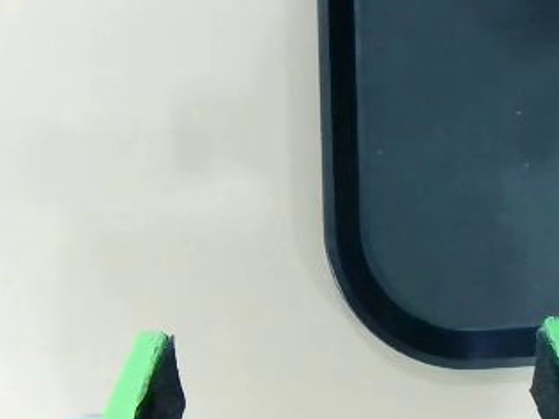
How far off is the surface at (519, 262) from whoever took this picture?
Roughly 255 millimeters.
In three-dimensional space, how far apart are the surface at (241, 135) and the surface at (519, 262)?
Roughly 131 millimeters.
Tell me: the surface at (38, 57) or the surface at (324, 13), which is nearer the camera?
The surface at (324, 13).
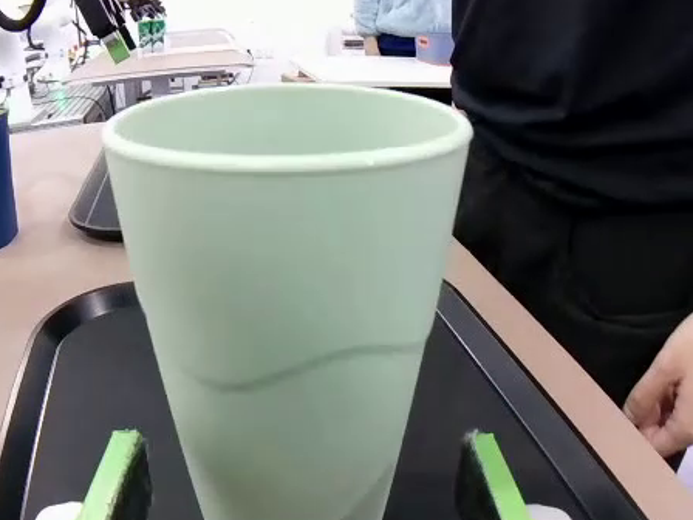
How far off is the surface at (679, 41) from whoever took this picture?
Roughly 311 millimeters.
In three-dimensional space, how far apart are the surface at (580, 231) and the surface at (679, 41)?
Roughly 171 millimeters.
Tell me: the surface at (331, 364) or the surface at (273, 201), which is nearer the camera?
The surface at (273, 201).
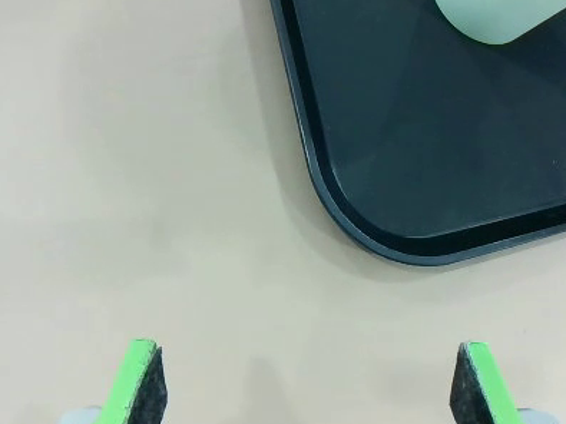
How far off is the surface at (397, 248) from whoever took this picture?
Roughly 245 millimeters.
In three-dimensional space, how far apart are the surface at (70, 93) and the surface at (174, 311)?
Roughly 120 millimeters.
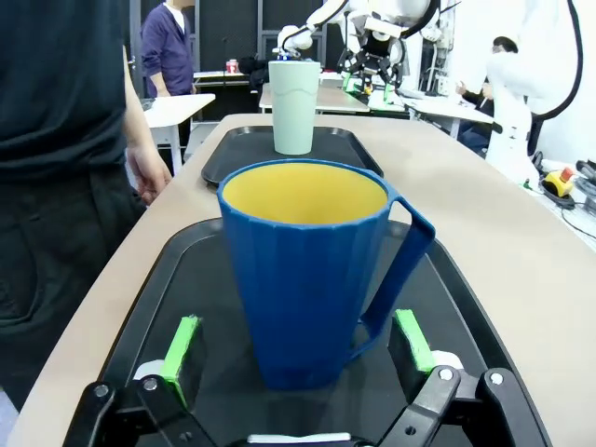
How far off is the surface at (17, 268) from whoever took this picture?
Roughly 238 millimeters.
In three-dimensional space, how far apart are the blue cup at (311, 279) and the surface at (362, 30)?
Roughly 716 millimeters.
